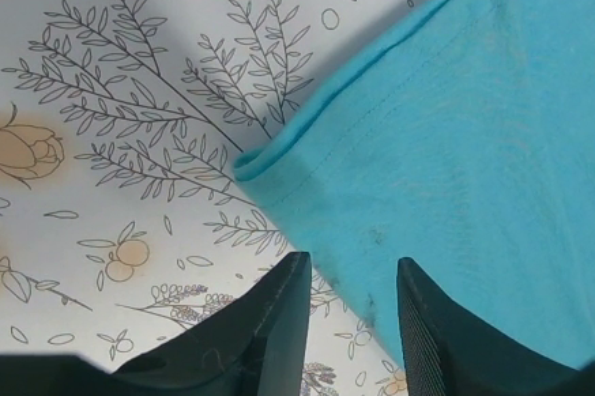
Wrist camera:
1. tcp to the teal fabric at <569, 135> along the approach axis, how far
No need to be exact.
0.09 m
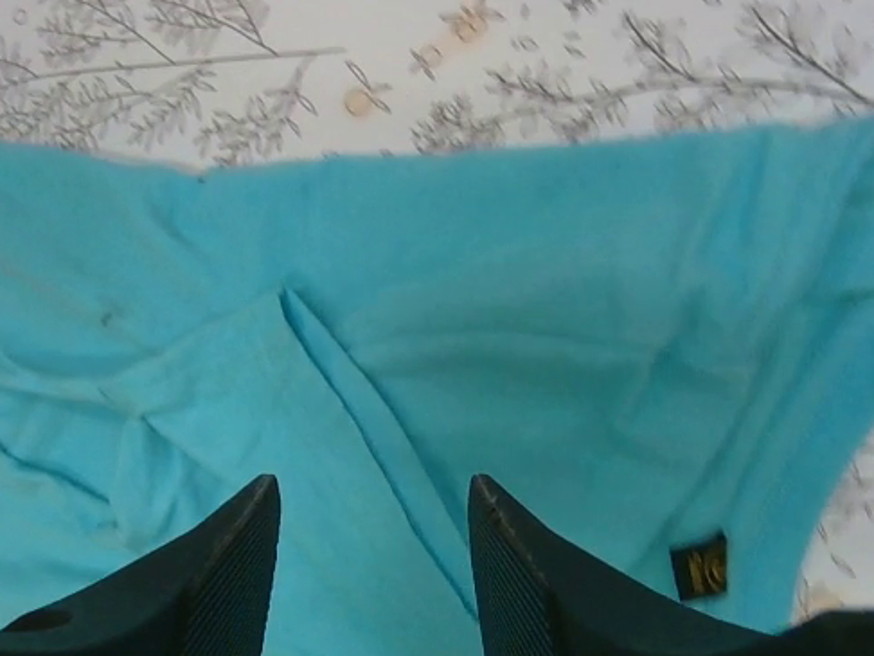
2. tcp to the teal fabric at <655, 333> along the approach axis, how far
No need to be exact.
0.06 m
